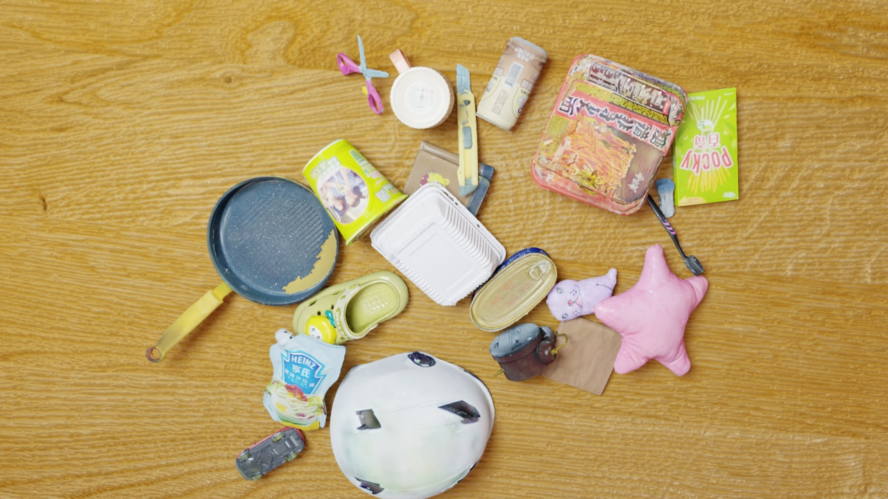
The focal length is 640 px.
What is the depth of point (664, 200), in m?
0.90
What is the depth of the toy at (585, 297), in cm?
94.7
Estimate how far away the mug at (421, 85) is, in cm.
85.9
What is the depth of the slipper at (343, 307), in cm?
95.6
